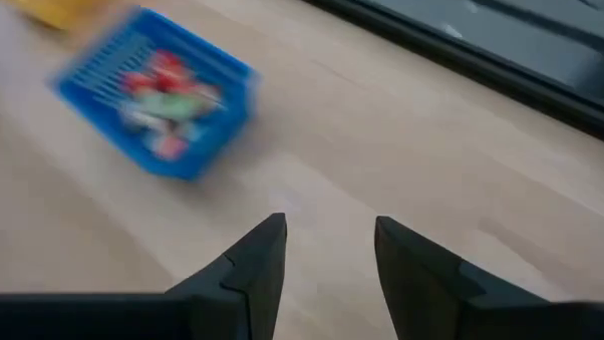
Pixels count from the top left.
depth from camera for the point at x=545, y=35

30.0 centimeters

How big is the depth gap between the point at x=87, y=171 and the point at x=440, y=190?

4.6 centimeters

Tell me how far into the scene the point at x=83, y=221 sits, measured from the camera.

28.7 centimeters

